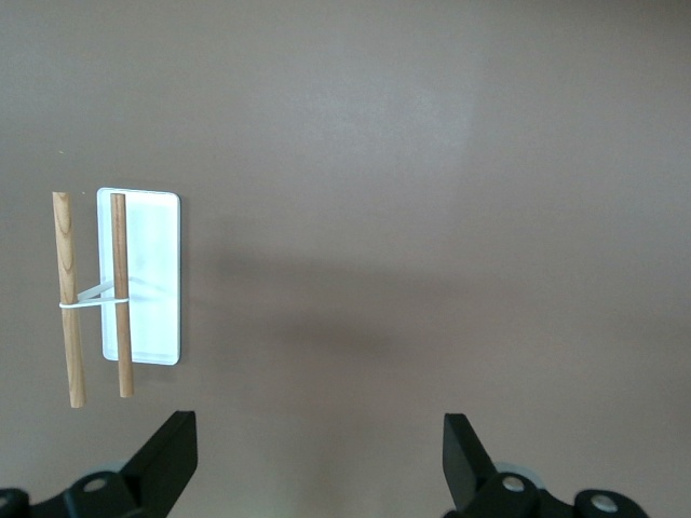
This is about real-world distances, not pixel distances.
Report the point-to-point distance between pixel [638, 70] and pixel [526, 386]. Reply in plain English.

In the real scene, pixel [638, 70] and pixel [526, 386] are separated by 17 inches, point to point.

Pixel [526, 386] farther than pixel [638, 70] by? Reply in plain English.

The front-to-back separation from pixel [638, 70] back to pixel [526, 386] is 3 inches.

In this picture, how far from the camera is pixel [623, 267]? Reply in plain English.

Pixel [623, 267] lies at roughly 22 inches from the camera.

